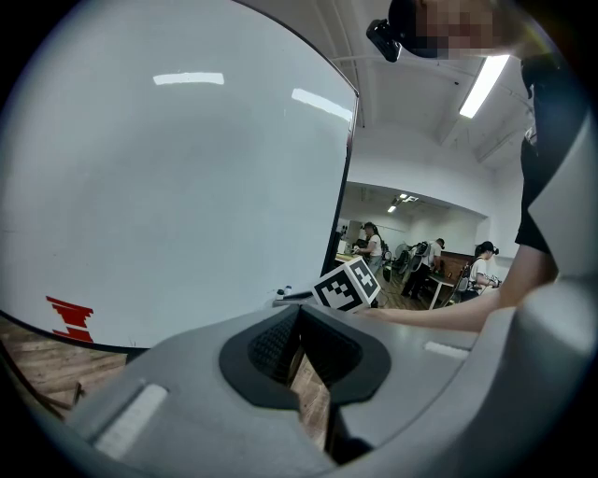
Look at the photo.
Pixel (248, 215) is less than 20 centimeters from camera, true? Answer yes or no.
No.
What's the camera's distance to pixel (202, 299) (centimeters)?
23.1 centimeters.
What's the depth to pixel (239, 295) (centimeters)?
28.2 centimeters.
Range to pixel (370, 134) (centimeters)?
220.6 centimeters.
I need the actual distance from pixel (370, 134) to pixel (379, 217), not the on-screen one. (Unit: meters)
2.348 meters.
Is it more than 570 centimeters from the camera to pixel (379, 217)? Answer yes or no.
No.
